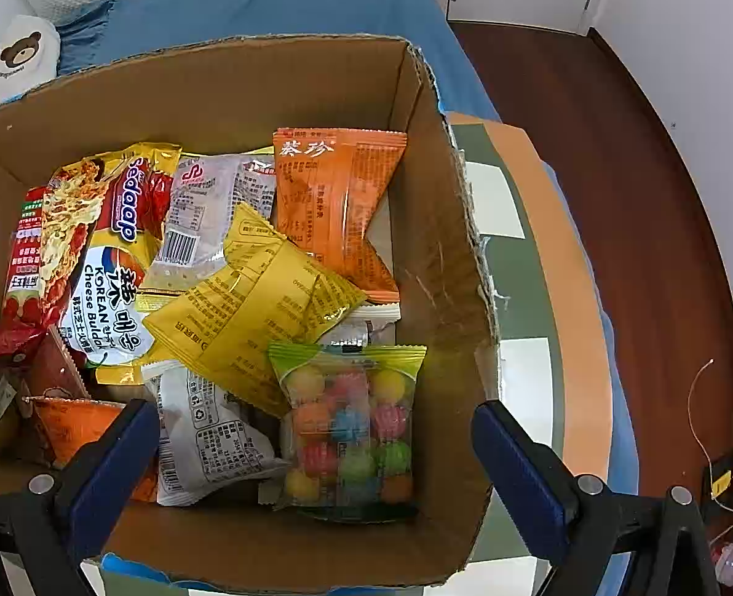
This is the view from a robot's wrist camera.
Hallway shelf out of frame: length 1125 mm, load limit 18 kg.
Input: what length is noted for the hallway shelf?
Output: 1125 mm
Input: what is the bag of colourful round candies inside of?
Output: an open cardboard box
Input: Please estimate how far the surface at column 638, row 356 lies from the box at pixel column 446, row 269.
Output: approx 45.7 inches
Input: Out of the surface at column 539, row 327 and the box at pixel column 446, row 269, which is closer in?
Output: The box at pixel column 446, row 269.
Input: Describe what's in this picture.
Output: A gripper's two dark fingers are over an open cardboard box of colourful packaged snacks, with blue bedding and a dark reddish-brown floor behind it.
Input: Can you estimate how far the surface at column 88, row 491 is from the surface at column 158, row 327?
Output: The distance is about 4.1 inches.
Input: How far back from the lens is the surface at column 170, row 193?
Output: Depth: 8.2 inches.
